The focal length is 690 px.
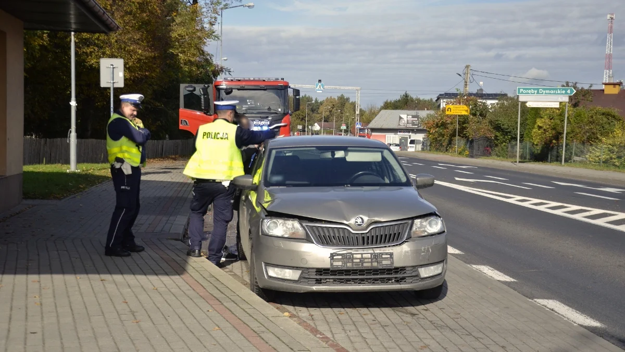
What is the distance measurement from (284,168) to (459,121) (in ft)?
191

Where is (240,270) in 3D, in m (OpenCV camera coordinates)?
(-0.83, 1.10, 8.02)

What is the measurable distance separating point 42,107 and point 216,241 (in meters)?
25.1

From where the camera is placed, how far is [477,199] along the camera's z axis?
17.2 m

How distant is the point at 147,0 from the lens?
29.6 meters

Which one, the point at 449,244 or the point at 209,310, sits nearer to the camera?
the point at 209,310

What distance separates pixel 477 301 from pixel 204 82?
41973 mm

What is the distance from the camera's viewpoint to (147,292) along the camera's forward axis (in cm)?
605

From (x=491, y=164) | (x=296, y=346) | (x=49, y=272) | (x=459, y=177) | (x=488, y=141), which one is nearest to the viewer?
(x=296, y=346)

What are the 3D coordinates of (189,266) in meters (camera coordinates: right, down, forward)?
(-1.29, 0.95, 7.26)

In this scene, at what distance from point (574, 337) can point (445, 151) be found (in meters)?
62.6

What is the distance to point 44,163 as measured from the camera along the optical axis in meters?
26.8

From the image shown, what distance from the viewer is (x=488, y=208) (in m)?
15.2

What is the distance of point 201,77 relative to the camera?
149 ft

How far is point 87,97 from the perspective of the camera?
107ft

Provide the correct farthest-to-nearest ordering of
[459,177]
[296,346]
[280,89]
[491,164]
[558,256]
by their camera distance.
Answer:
[491,164] > [459,177] > [280,89] > [558,256] > [296,346]

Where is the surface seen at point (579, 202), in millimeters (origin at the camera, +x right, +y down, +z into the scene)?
(6467, 637, 16719)

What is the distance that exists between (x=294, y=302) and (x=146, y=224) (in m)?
4.68

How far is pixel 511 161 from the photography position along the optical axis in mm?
43656

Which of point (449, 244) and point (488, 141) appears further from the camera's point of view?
point (488, 141)

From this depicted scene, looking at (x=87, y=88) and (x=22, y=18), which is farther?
(x=87, y=88)

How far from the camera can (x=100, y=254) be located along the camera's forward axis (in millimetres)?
7691

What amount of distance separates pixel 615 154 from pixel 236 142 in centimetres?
3192
